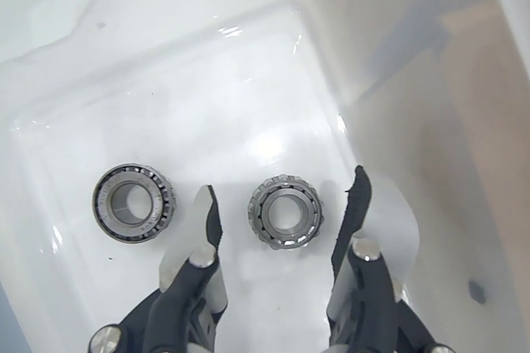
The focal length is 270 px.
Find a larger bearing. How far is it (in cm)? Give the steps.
Position in the image: (128, 224)
Endpoints: (100, 178), (164, 228)
Span in the image = sqrt((164 - 100)^2 + (228 - 178)^2) = 81 px
Physical span ≈ 3.9 cm
Distance from the camera = focal length * physical span / span in the image = 270 * 3.9 / 81 = 13.0 cm
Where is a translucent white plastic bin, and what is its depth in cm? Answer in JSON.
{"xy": [309, 40], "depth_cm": 14.2}
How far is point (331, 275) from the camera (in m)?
0.147
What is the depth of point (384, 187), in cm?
10.1
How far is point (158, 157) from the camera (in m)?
0.143
